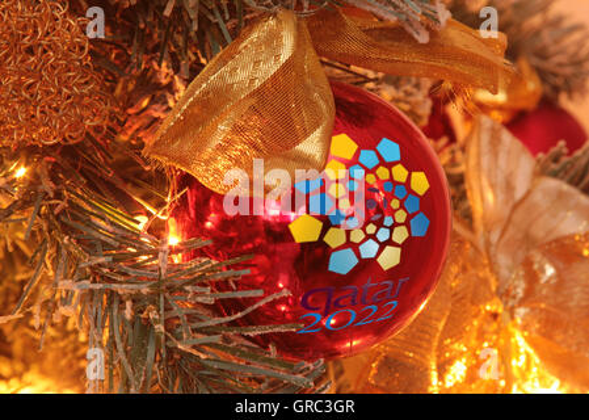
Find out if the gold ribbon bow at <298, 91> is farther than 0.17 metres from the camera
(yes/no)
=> yes
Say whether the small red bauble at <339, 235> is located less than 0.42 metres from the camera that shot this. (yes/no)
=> yes
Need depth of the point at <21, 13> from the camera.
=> 0.272 metres
